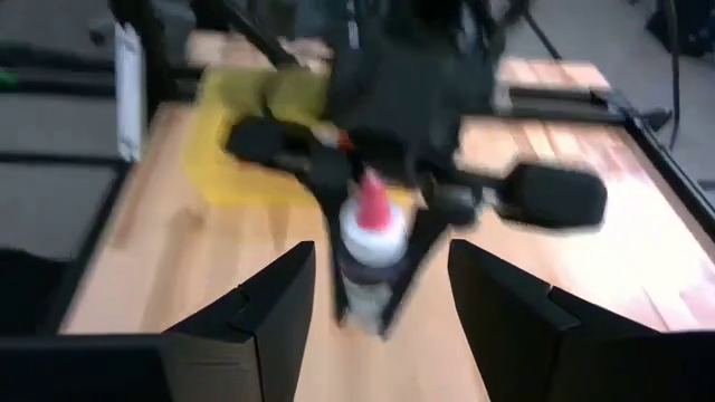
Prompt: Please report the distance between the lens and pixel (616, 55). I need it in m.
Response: 2.705 m

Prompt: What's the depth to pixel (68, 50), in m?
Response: 0.528 m

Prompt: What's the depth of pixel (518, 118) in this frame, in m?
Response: 0.577 m

